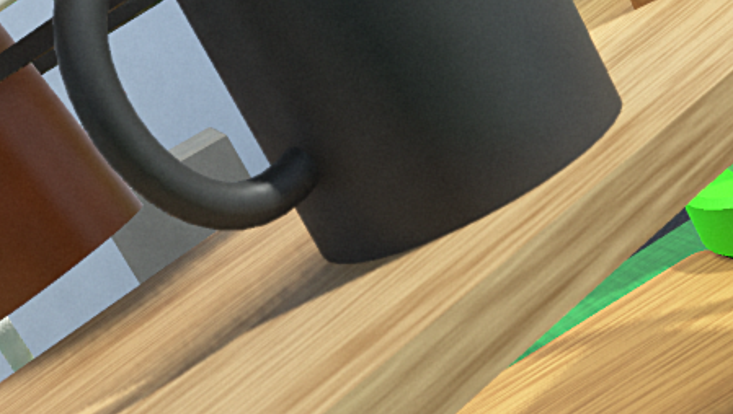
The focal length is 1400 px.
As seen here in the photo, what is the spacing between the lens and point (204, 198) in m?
0.274

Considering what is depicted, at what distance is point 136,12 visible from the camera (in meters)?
0.509

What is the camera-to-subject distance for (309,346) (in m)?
0.264

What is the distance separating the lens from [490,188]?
0.281 metres

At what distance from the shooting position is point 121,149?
0.266 metres

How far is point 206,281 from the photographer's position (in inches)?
13.87

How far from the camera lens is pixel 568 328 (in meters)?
0.708

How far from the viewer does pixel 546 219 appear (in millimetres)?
261
